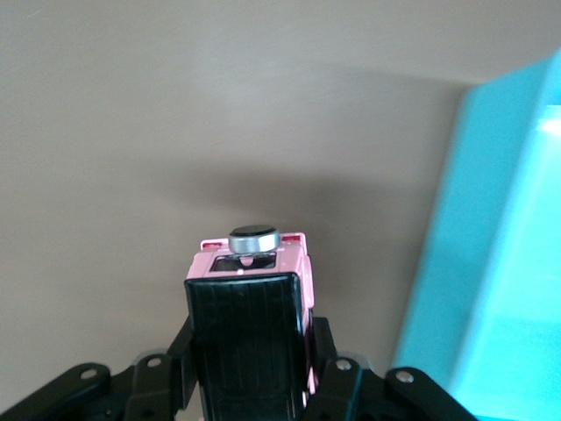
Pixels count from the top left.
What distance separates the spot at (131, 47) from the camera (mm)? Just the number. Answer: 255
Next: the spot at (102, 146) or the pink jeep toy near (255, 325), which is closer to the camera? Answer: pink jeep toy near (255, 325)
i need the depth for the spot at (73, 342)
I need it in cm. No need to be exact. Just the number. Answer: 31
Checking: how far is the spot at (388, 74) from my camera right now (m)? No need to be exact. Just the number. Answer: 0.26
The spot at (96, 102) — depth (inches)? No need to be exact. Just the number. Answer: 10
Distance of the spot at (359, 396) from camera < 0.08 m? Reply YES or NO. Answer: NO
